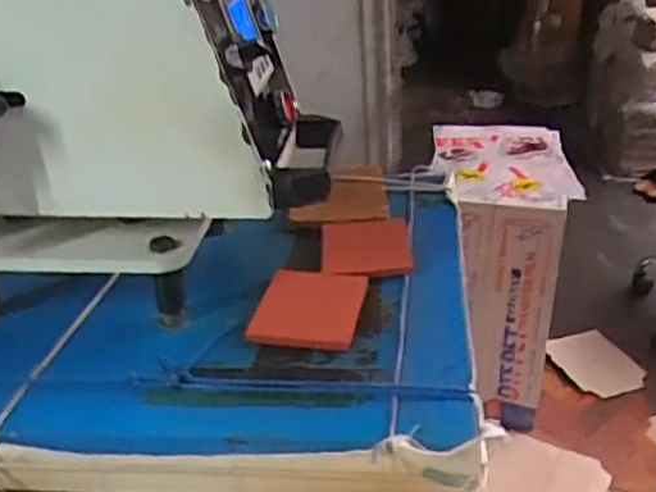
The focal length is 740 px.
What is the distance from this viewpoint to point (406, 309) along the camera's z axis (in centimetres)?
58.0

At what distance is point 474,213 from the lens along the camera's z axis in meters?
1.605

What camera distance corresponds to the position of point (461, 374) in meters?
0.507

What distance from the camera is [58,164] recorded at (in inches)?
20.72

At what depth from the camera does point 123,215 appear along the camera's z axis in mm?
543

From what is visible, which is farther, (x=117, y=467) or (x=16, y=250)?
(x=16, y=250)

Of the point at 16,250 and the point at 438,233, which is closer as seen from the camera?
the point at 16,250

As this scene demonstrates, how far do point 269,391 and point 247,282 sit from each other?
0.141 metres

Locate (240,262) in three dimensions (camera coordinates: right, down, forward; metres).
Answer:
(-0.074, 0.014, 0.632)

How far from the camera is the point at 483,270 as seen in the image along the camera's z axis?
1.727 m

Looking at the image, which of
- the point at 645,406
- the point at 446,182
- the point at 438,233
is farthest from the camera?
the point at 645,406

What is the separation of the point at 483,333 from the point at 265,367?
1.377 meters

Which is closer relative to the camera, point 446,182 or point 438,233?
point 438,233

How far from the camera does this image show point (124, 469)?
486 millimetres

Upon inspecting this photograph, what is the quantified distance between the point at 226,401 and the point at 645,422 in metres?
1.760

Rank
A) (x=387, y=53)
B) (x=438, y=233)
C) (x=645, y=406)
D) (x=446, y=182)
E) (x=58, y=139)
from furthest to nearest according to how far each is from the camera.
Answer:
1. (x=645, y=406)
2. (x=387, y=53)
3. (x=446, y=182)
4. (x=438, y=233)
5. (x=58, y=139)

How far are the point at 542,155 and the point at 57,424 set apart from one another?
159.3cm

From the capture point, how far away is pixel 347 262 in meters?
0.633

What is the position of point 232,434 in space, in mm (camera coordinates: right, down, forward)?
(-59, 118, 468)

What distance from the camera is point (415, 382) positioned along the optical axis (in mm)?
503

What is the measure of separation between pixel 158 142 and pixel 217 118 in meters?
0.046

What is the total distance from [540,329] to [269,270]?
1.348 m

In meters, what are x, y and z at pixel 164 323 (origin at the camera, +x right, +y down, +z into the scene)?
(-0.126, 0.060, 0.580)
